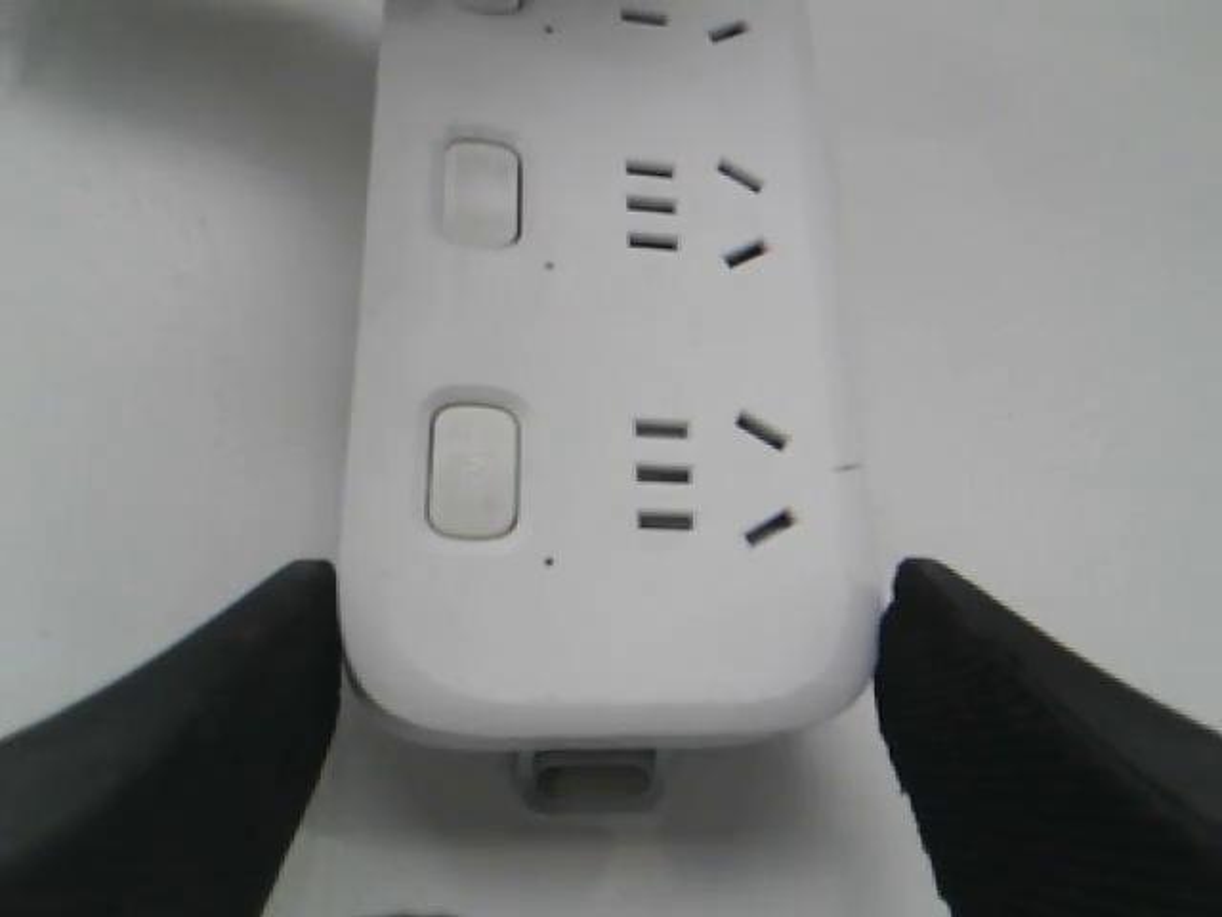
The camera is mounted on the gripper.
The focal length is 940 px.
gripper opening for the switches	1.0 cm
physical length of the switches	1.6 cm
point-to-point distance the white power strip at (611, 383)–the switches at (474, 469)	2.0 cm
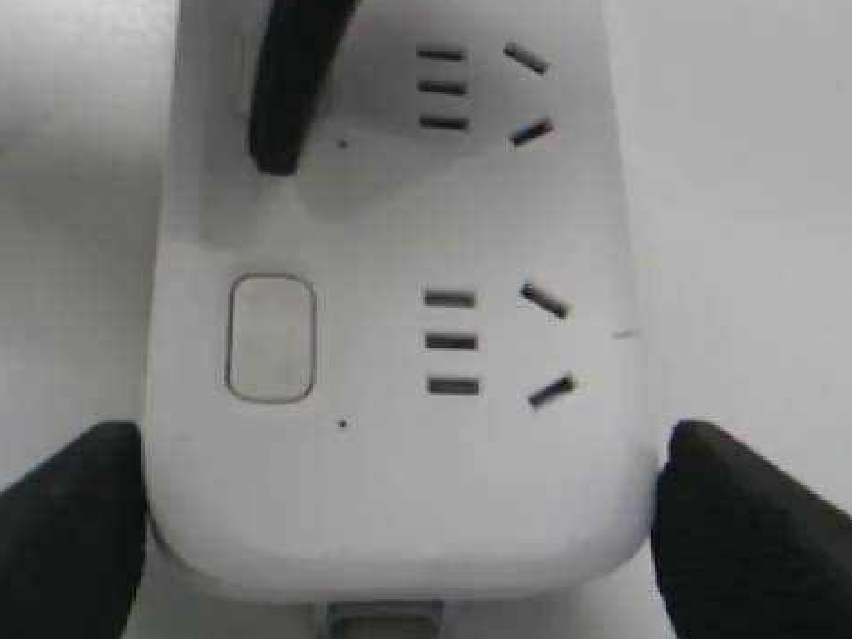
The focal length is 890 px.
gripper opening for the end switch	1.1 cm
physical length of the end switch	1.7 cm
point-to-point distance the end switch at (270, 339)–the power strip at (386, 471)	2.3 cm
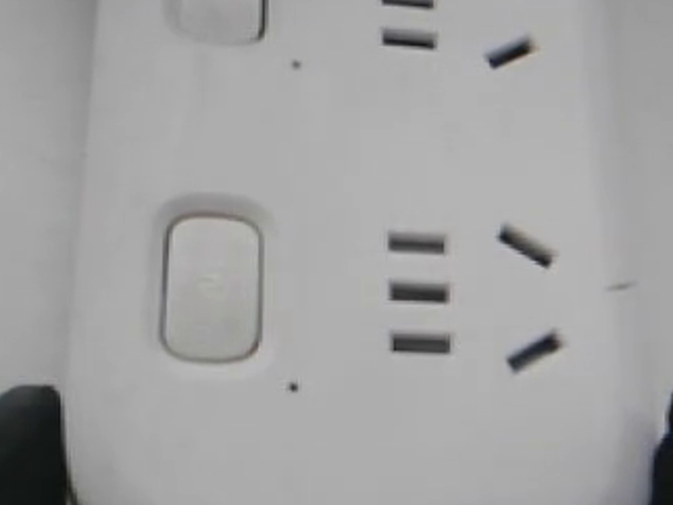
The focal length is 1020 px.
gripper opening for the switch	1.0 cm
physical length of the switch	1.6 cm
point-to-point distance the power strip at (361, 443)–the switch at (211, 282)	2.3 cm
